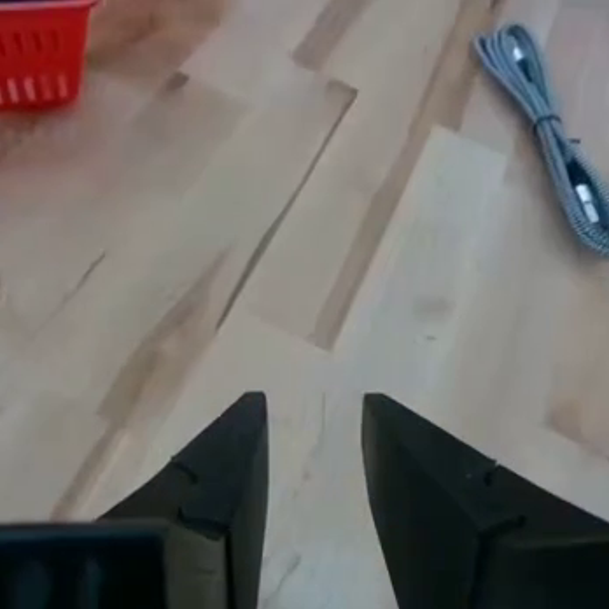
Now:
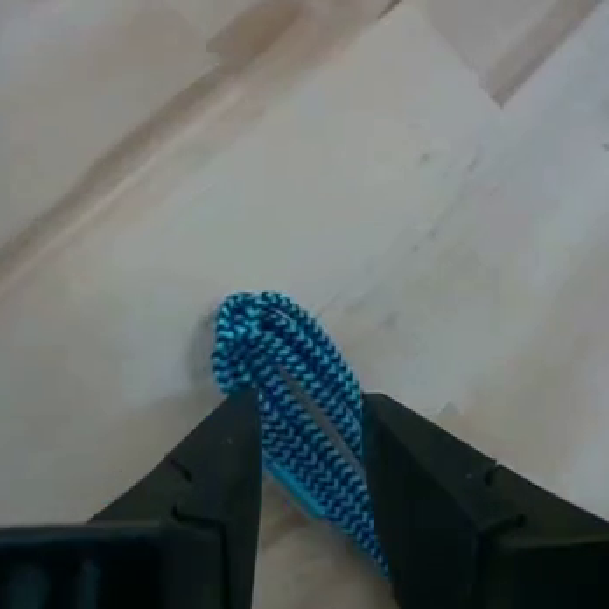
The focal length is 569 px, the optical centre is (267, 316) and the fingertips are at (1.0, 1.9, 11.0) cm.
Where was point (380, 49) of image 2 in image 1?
[226, 355]
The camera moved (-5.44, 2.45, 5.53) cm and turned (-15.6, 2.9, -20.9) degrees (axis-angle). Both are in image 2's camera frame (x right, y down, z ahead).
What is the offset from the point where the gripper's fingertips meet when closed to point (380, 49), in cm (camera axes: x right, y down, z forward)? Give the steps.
Same point in image 1: (226, 355)
Lens distortion: small
Corrected for the turn = (226, 355) rotated by (15.6, -2.9, 20.9) degrees = (213, 178)
Shift in x = 213 − 380 = -167 px
Pixels from centre = 213 − 267 = -54 px
Depth = (focal length × move right − pixels from centre × move ahead) ÷ shift = (569 × (-5.44) − (-54) × 5.53) ÷ (-167) = (-3095.36 − (-298.62)) ÷ (-167) = -2796.74 ÷ (-167) = 16.7 cm
Right of the camera = (x − centre x) × depth ÷ focal length = (380 − 267) × 16.7 ÷ 569 = 3.3 cm
Down from the camera = (y − centre y) × depth ÷ focal length = (49 − 316) × 16.7 ÷ 569 = -7.8 cm
From the fingertips = (right, down, depth) − fingertips = (3.3, -7.8, 16.7) − (1.0, 1.9, 11.0) = (2.3, -9.7, 5.7) cm
Would the fingertips close on that exact spot? no
